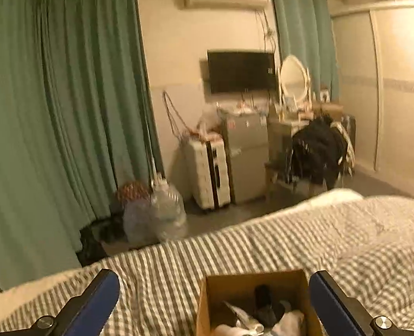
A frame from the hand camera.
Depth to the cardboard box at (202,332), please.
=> 0.31 meters
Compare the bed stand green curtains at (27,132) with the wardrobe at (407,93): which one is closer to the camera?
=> The bed stand green curtains
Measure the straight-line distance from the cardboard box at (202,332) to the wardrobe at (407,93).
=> 2.69 meters
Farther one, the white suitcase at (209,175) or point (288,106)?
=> Point (288,106)
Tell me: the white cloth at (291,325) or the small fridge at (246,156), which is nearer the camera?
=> The white cloth
